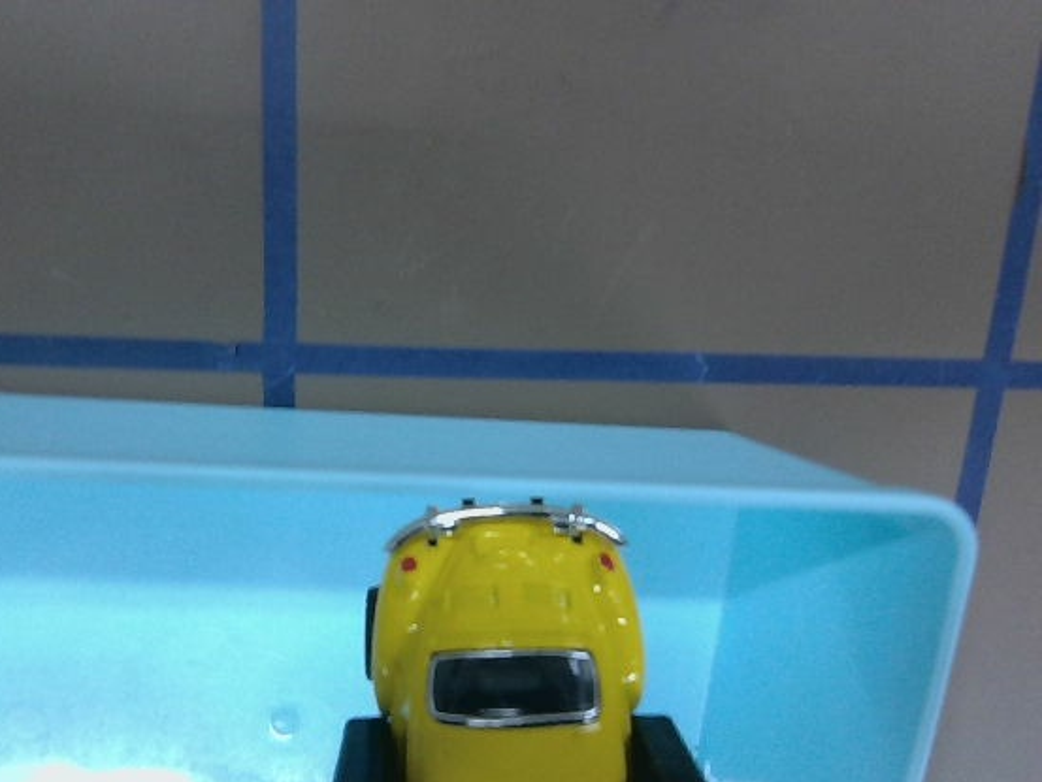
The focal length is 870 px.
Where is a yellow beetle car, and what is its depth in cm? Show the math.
Pixel: (504, 651)
Edge pixels: (377, 701), (637, 701)
Size in pixels = 637 - 377 = 260 px
Physical size ≈ 4.4 cm
Distance from the camera = focal length × physical size / size in pixels = 870 × 4.4 / 260 = 14.7 cm
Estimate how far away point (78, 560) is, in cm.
27.9
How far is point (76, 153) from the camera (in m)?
0.254
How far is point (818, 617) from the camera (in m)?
0.252
